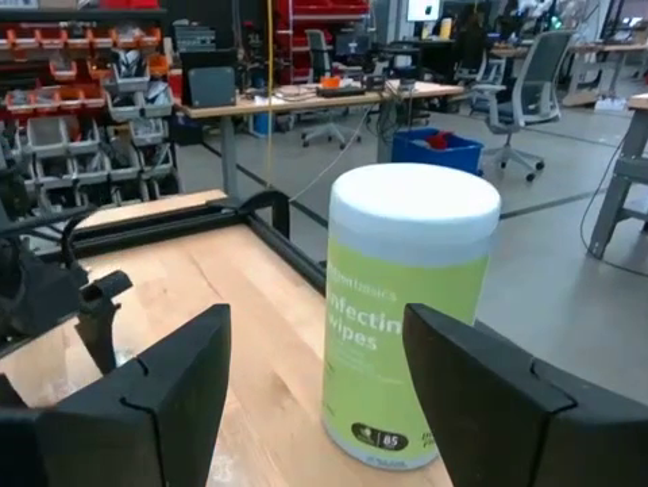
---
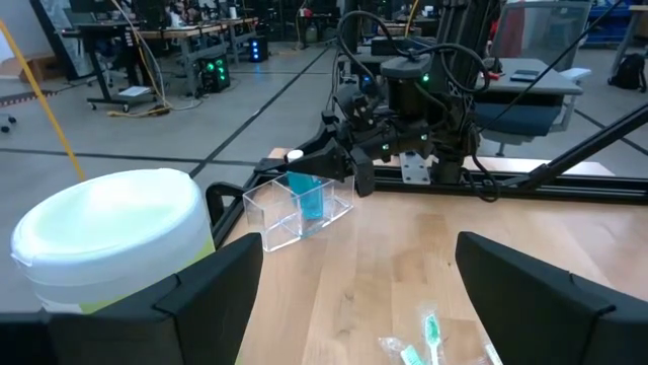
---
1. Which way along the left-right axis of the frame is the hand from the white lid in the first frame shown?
left
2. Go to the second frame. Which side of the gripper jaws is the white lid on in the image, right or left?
left
